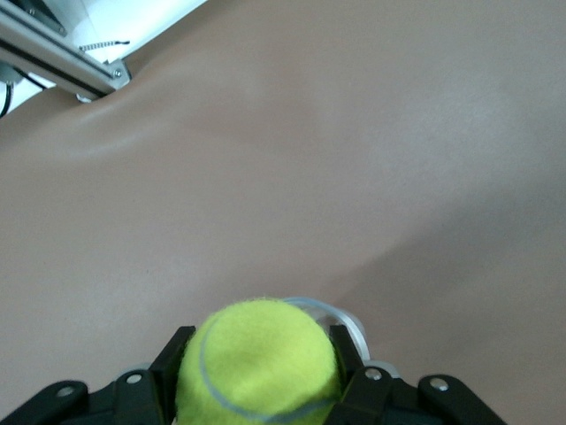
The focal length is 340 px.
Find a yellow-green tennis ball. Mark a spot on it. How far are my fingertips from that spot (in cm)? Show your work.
Where the fingertips would meet: at (262, 338), depth ≈ 16.4 cm
Yellow-green tennis ball: at (258, 365), depth ≈ 11.3 cm
Forward = object depth - fingertip depth = 11.3 - 16.4 = -5.1 cm
Right of the fingertips ≈ 0.2 cm
Down from the fingertips ≈ -1.0 cm
Distance = sqrt(forward^2 + right^2 + down^2) = sqrt((-5.1)^2 + 0.2^2 + (-1.0)^2) = 5.2 cm
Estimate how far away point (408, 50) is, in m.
0.405
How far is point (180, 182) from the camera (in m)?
0.446
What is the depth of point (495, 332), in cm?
38.4
